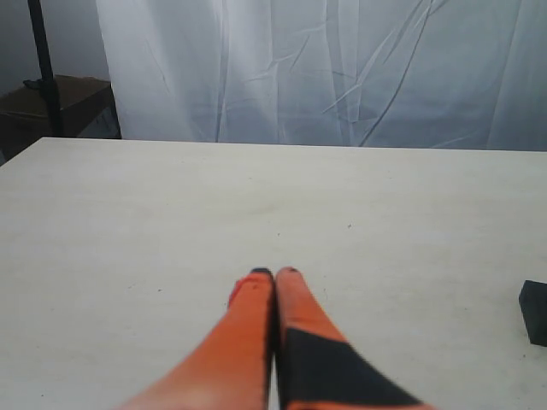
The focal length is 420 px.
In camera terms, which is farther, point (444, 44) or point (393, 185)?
point (444, 44)

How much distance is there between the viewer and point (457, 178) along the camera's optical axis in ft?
2.01

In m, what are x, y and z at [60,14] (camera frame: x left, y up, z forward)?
(0.447, 0.362, 0.898)

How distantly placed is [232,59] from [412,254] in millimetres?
504

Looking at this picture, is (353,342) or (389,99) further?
(389,99)

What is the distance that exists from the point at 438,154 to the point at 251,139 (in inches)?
14.05

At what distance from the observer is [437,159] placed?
0.67 metres

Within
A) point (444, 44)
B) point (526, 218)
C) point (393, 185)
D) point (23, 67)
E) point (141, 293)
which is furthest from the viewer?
point (23, 67)

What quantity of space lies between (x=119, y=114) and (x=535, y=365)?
0.76 meters

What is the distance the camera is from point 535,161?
2.184ft

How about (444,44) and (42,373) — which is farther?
(444,44)

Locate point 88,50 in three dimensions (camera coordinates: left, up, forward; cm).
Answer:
(40.7, 30.0, 94.1)

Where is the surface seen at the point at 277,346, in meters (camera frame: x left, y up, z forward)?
(-0.001, -0.039, 0.102)

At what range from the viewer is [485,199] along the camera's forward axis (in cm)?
56.1

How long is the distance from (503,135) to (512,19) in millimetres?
216

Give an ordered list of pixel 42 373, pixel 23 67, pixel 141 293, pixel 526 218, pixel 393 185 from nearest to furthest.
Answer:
1. pixel 42 373
2. pixel 141 293
3. pixel 526 218
4. pixel 393 185
5. pixel 23 67

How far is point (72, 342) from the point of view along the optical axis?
34.9 centimetres

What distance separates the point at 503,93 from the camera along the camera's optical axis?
2.579 feet

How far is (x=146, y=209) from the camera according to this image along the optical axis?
0.53 m

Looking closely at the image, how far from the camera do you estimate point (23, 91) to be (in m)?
0.96

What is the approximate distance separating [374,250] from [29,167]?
1.673ft

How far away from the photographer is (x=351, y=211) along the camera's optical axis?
20.81 inches

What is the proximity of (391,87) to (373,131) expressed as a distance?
0.306 ft
